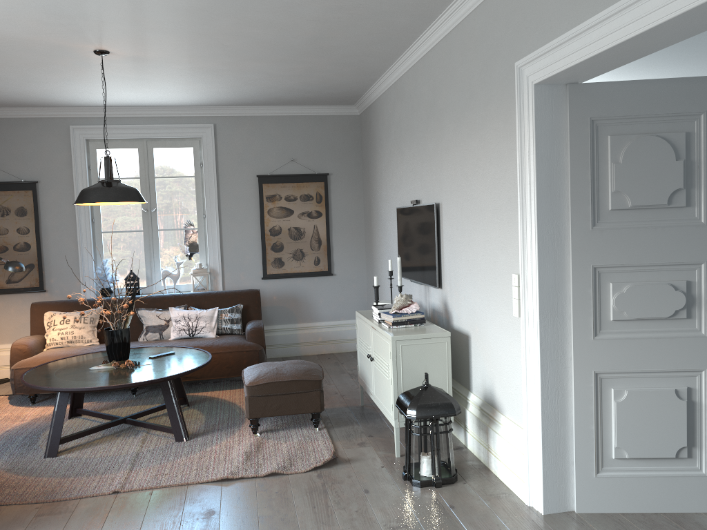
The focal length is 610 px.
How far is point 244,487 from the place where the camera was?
343cm

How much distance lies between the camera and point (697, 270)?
2.88 meters

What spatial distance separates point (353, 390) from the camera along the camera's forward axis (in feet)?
17.5

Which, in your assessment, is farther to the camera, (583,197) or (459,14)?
(459,14)

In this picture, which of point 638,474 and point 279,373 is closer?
point 638,474

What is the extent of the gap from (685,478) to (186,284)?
16.6ft

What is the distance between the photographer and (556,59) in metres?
2.62

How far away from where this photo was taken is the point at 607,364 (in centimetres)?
293

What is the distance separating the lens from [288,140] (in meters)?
6.70

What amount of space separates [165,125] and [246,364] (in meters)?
2.74

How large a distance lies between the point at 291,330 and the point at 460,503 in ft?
12.8

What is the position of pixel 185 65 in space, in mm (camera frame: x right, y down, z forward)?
(-1320, -1533, 4807)

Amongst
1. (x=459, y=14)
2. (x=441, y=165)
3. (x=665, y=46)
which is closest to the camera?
(x=665, y=46)

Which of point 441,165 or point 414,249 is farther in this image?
point 414,249

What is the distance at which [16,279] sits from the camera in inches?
245

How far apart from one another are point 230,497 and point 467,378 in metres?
1.62

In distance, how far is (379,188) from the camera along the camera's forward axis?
6.09 metres

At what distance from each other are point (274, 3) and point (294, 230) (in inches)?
134

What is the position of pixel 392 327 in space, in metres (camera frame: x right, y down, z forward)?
(0.26, 0.44, 4.02)

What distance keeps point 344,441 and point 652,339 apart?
2.08 meters

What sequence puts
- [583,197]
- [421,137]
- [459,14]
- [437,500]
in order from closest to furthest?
[583,197] < [437,500] < [459,14] < [421,137]

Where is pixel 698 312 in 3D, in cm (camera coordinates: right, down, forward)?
(163, 24, 289)

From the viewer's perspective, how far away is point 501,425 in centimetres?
339
